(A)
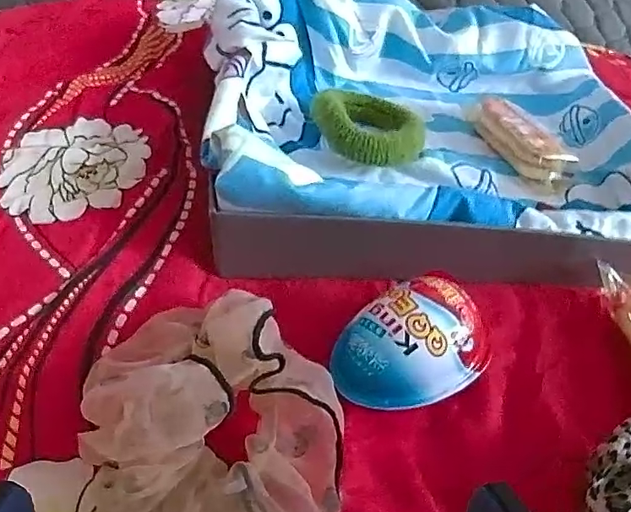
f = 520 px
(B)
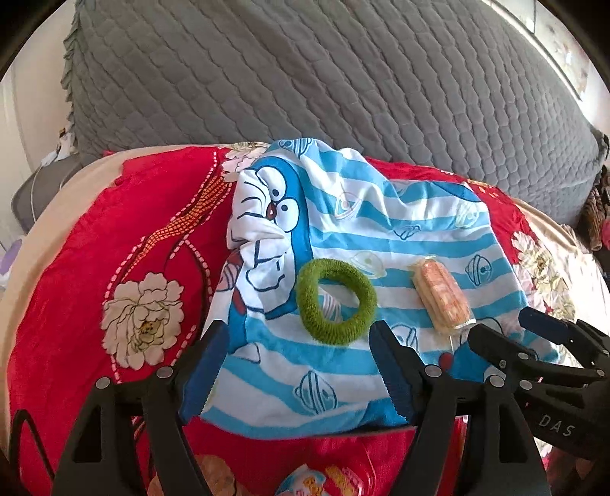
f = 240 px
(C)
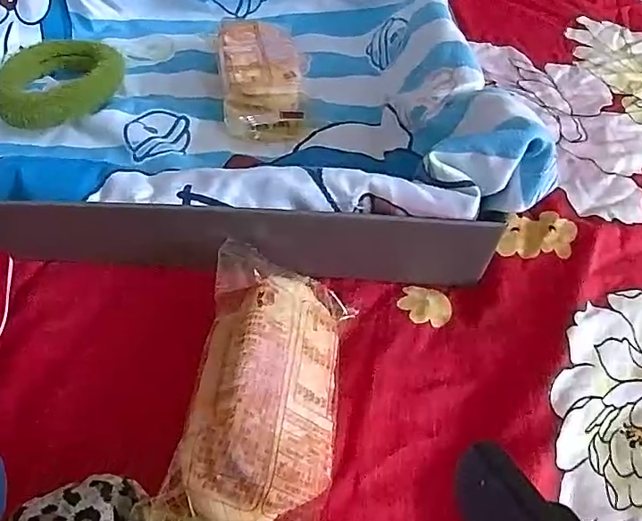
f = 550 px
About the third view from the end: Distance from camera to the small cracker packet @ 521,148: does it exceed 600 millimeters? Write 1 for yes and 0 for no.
0
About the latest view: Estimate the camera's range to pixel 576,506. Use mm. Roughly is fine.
159 millimeters
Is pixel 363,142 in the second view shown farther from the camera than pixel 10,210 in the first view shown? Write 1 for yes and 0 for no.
1
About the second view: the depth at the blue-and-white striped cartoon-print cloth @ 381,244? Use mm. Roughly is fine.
254 millimeters
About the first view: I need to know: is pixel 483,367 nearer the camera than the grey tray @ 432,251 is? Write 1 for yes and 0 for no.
1
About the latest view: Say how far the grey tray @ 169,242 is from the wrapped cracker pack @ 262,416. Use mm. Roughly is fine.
87 millimeters
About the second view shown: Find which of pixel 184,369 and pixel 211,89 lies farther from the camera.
pixel 211,89
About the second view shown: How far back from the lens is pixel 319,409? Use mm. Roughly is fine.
134 millimeters
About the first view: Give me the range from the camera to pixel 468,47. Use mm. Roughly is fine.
368 millimeters
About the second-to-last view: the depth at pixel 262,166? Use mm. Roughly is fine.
200 millimeters
